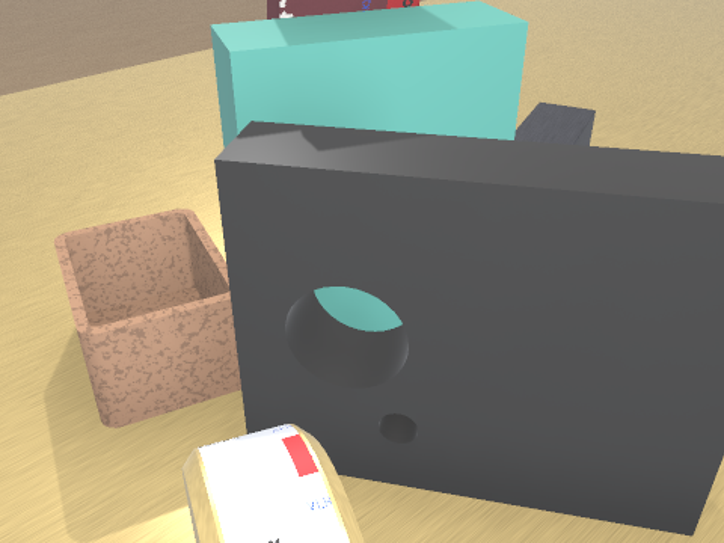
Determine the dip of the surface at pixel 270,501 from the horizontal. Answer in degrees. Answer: 8
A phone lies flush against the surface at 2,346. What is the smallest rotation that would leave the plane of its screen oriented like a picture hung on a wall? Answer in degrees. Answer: 90
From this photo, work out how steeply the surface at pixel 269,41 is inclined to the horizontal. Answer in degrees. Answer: 1
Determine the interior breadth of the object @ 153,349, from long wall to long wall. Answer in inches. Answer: 2.3
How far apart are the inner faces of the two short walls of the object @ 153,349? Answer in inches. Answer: 3.1
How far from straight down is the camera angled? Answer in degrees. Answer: 58
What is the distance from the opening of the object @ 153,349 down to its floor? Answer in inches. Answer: 1.8
